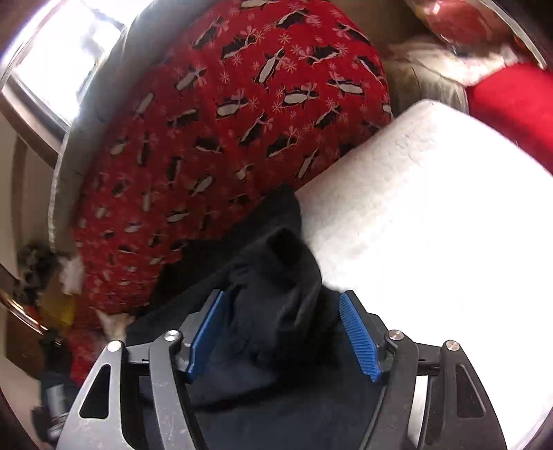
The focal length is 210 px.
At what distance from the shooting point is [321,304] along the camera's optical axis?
0.185m

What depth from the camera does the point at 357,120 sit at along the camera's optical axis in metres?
0.282

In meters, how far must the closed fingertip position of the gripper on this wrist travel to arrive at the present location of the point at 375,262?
0.103

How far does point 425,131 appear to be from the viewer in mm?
215

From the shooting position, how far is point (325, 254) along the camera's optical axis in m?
0.226

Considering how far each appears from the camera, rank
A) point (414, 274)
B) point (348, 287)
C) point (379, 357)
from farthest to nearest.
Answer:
1. point (348, 287)
2. point (414, 274)
3. point (379, 357)

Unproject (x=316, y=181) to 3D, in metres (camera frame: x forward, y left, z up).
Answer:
(0.319, -0.057, 0.086)

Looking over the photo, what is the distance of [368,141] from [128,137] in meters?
0.373

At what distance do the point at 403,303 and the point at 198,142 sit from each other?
0.316 metres

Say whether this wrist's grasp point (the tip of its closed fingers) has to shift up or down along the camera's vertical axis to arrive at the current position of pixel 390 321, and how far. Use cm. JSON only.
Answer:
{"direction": "down", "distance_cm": 3.2}

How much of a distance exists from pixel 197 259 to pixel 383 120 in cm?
39.8

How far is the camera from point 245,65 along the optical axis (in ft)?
0.690

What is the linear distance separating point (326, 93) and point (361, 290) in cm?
26.4

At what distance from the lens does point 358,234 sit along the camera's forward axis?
0.212 m

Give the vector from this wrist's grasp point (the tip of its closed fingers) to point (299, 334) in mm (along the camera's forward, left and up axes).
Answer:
(26, -14, -40)

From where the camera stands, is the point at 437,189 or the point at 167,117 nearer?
the point at 437,189

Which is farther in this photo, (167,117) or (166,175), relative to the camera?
(166,175)

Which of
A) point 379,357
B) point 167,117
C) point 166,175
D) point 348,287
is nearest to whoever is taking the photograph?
point 379,357

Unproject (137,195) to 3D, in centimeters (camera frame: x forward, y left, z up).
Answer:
(30.3, 24.4, 7.2)

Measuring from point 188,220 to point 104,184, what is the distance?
178 mm

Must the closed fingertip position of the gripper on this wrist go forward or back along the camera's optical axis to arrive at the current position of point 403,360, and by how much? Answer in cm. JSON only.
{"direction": "back", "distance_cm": 7.3}

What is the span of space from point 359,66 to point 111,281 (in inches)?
27.96

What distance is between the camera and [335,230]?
235 mm

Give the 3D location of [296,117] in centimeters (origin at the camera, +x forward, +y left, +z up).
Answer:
(27.1, -2.4, 17.1)

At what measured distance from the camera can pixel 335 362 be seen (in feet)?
0.512

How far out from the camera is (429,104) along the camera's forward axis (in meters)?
0.238

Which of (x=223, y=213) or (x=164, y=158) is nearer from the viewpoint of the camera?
(x=164, y=158)
